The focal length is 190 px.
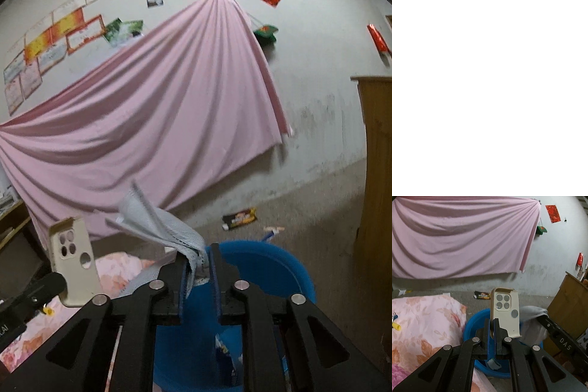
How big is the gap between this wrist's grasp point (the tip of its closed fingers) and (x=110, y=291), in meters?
0.227

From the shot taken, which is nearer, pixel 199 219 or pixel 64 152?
pixel 64 152

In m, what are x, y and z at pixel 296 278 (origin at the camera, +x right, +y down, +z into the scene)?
(0.137, 0.111, 0.206)

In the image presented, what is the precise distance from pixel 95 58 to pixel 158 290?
1.227 metres

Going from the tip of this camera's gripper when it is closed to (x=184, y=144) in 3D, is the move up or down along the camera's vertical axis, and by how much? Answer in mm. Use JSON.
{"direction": "up", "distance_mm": 310}

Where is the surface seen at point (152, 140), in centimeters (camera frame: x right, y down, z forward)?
(-22.8, -29.2, 93.9)

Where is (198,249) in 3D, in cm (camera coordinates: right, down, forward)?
(0.2, 3.3, 11.4)

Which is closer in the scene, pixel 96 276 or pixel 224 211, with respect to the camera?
pixel 96 276

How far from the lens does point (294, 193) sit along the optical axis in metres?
1.155

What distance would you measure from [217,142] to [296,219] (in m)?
0.620

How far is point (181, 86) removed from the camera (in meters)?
0.857

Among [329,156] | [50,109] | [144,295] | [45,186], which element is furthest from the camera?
[329,156]

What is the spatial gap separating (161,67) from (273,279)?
1021 millimetres

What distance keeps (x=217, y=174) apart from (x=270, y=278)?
0.791 m

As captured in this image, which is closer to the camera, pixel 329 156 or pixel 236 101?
pixel 236 101

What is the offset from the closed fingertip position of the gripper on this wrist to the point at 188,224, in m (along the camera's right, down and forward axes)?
(-0.047, 0.145, 1.079)

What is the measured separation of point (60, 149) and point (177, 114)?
0.718 metres

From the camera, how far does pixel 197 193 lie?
3.435 feet

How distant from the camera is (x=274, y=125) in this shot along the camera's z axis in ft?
2.997

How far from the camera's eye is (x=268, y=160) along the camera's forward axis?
3.590 feet

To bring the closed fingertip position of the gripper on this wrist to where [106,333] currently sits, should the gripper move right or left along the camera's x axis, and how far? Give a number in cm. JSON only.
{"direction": "left", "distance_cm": 3.3}

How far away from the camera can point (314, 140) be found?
1.062m

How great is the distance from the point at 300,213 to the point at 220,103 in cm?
77.0

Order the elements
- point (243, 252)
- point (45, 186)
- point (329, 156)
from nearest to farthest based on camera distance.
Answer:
point (243, 252) → point (45, 186) → point (329, 156)

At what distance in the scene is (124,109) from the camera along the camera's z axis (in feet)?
2.814

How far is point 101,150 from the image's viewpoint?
3.012 ft

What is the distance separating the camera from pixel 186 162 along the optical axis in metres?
0.966
